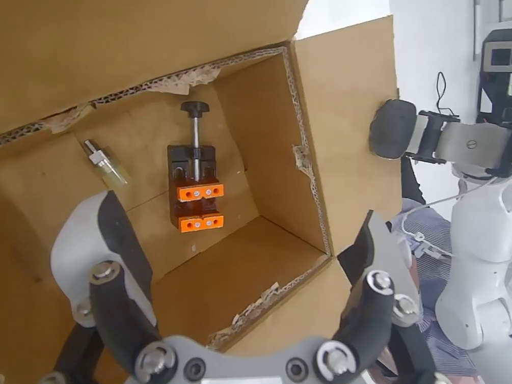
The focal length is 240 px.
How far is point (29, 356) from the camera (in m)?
0.19
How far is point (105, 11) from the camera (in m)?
0.10
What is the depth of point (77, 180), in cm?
27.0
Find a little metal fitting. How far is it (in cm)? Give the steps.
Location: (104, 166)
Edges: (86, 140), (123, 186)
Size in pixels = √((123 - 86)² + (186 - 140)²) = 59 px
True size ≈ 6.3 cm
Distance from the camera = focal length × true size / size in pixels = 240 × 6.3 / 59 = 25.6 cm
